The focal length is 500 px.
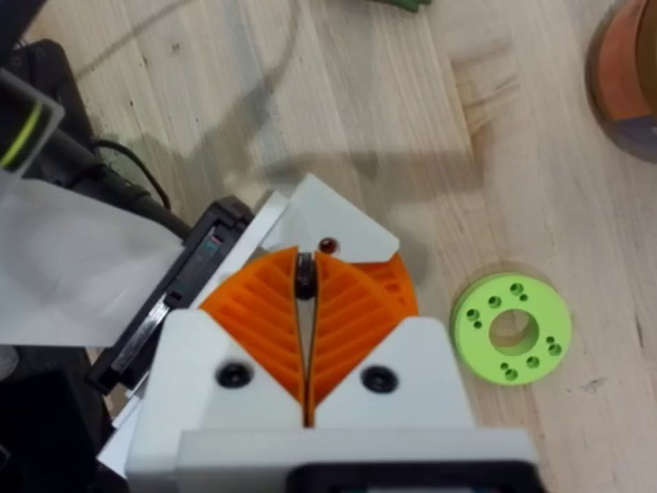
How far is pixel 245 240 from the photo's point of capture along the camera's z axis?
0.693ft

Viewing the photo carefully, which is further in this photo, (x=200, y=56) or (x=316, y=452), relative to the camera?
(x=200, y=56)

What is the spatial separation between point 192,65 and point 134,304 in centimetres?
23.5

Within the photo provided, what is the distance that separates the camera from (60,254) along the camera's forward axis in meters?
0.184

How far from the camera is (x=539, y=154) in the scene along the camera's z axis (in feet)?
1.265

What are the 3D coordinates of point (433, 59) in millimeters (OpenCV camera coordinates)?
(77, -139, 377)

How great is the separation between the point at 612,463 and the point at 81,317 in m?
0.422

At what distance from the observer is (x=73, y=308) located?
7.67 inches

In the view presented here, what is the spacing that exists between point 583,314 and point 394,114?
0.213 meters

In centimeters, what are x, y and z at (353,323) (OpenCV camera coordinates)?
(0.7, 2.3, 14.8)

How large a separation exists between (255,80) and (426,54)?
0.130 metres

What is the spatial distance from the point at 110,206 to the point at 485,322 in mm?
291

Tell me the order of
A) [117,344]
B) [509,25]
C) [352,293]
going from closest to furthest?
1. [352,293]
2. [117,344]
3. [509,25]

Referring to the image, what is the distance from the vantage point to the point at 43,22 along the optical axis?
1.248 feet

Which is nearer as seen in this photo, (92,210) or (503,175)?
(92,210)

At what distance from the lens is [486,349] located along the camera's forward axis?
395 mm

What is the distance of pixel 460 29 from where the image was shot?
374mm

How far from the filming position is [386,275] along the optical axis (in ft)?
0.778

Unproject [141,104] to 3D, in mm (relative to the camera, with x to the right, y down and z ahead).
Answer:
(-148, -113, 386)

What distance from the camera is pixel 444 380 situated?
0.124m

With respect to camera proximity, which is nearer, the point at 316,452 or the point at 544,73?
the point at 316,452

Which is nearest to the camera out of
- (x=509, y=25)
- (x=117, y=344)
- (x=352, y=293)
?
(x=352, y=293)

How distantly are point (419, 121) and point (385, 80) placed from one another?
1.59 inches
